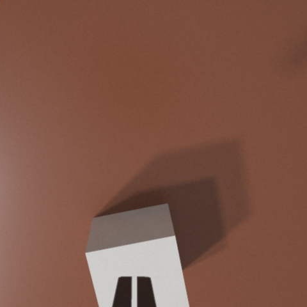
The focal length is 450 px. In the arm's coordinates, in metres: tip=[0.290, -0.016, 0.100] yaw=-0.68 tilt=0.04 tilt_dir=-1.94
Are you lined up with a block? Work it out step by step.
Block: at (136, 255)
Spot straight below the gripper: (132, 159)
Offset right in the picture ≈ 0.001 m
Offset up in the picture ≈ -0.030 m
Picture right, in the arm's axes = (cos(yaw), sin(yaw)) = (cos(-0.68), sin(-0.68)) = (0.778, -0.629)
Picture up, in the arm's axes = (-sin(yaw), cos(yaw)) = (0.629, 0.778)
Move = offset right · picture right + offset up · picture up = 0.001 · (0.778, -0.629) + (-0.030) · (0.629, 0.778) = (-0.018, -0.024) m
Goal = tip + move = (0.290, -0.016) + (-0.018, -0.024) = (0.272, -0.040) m
Distance to move = √((-0.018)² + (-0.024)²) = 0.030 m
Lined up (within 0.02 m)? 0.030 ≥ 0.02, so no
